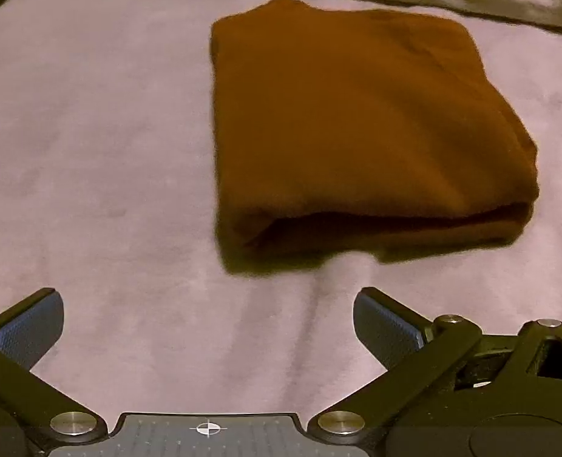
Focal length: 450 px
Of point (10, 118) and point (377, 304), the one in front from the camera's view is point (377, 304).
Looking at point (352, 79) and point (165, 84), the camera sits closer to point (352, 79).
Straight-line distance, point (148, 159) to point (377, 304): 25.5 cm.
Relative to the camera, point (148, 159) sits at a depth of 33.6 cm.
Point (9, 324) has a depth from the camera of 9.2 cm.
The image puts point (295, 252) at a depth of 29.9 cm.
